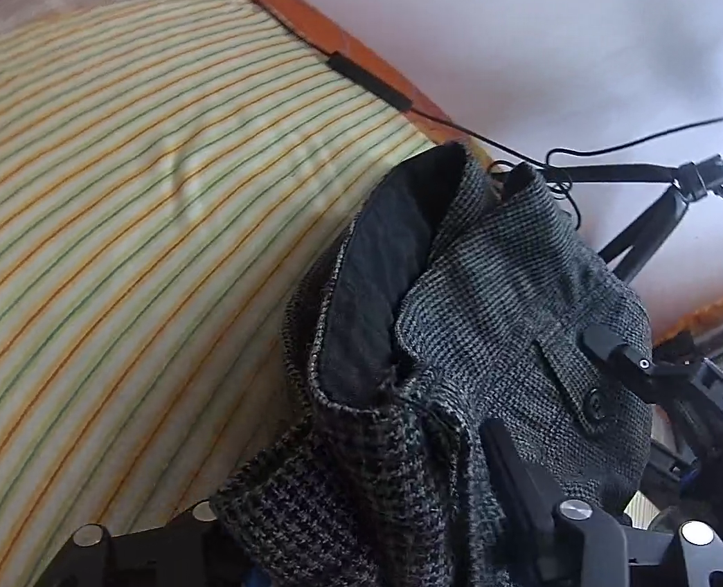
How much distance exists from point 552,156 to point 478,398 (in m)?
0.286

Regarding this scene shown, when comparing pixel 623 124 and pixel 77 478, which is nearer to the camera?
pixel 77 478

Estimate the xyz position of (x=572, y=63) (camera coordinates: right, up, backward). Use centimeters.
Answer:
(17.1, 19.6, -28.7)

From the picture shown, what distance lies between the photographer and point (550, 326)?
180 mm

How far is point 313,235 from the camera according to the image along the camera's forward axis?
18.8 cm

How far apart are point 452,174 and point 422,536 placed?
15.1cm

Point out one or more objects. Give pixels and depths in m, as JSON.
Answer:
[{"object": "striped bed cover", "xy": [55, 246], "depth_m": 0.118}, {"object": "folded grey houndstooth pants", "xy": [470, 385], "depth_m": 0.154}]

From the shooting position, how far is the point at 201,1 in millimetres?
222

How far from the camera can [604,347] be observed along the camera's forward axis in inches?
7.31

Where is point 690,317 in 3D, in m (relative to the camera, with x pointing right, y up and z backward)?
(0.377, -0.022, -0.385)

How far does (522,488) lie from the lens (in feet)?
0.271

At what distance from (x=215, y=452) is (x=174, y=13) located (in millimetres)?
247

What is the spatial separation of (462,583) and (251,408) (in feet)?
0.286

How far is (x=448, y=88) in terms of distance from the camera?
34.5 cm

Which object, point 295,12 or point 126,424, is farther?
point 295,12

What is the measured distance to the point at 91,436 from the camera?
0.102 meters

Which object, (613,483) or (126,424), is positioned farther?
(613,483)

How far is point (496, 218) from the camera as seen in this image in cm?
17.8
